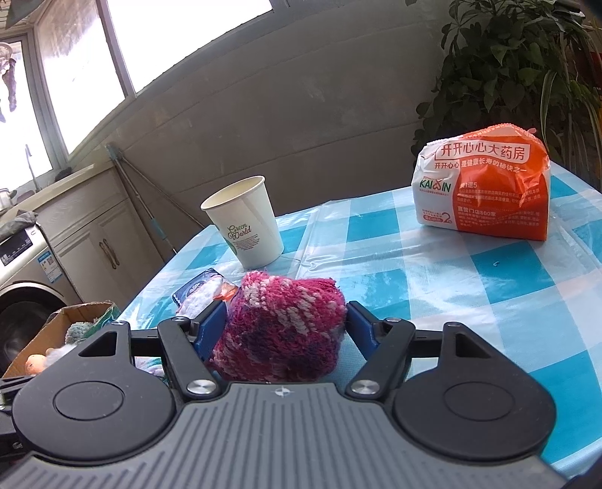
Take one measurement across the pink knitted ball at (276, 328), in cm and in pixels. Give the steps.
Physical size ~ 5.1 cm
Opposite edges: (226, 323), (342, 335)
Size in pixels = sqrt((342 - 226)**2 + (335 - 323)**2) = 117 px
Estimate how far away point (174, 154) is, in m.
1.00
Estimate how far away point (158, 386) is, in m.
0.05
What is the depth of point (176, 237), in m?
1.20
